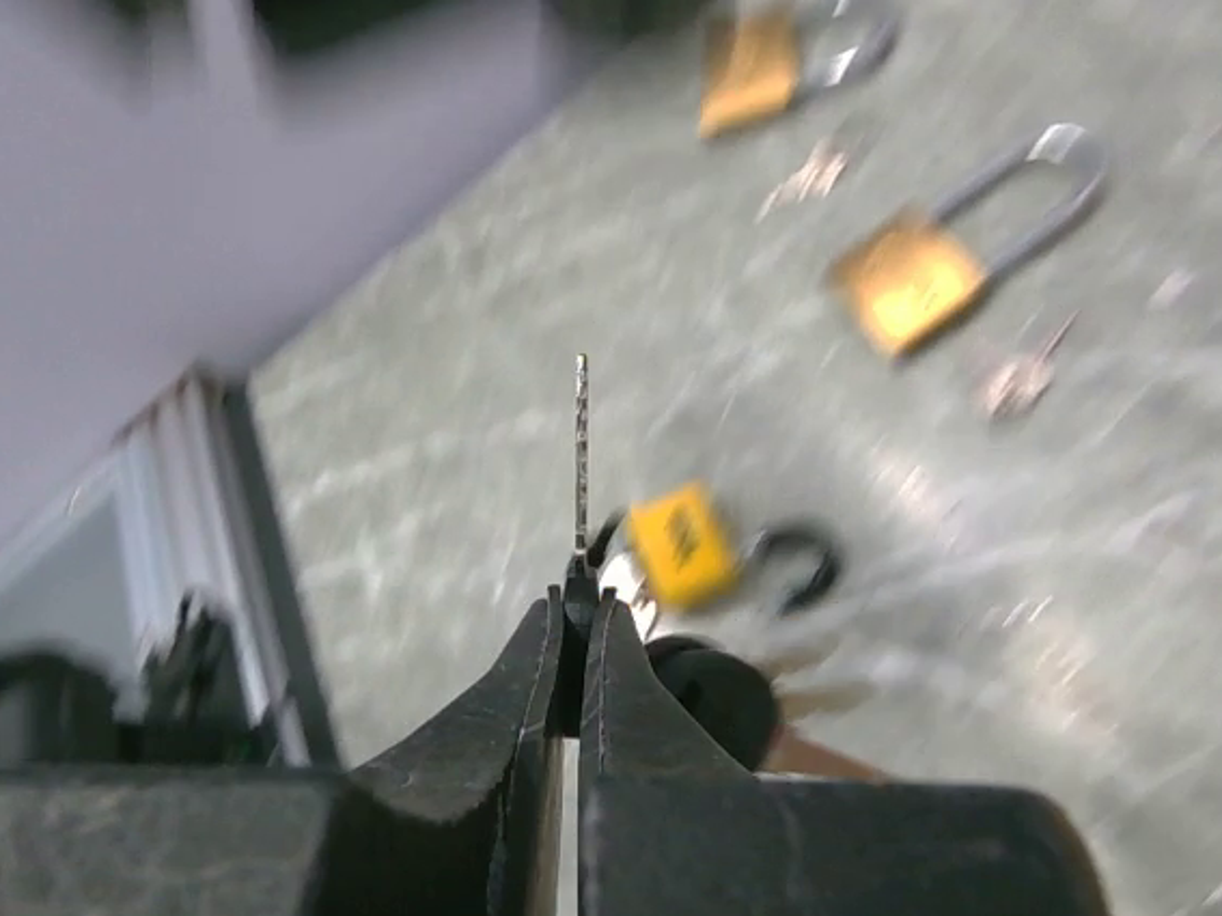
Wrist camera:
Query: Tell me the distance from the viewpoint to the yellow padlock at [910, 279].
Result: About 36.2 cm
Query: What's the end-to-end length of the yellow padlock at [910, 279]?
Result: About 12.4 cm
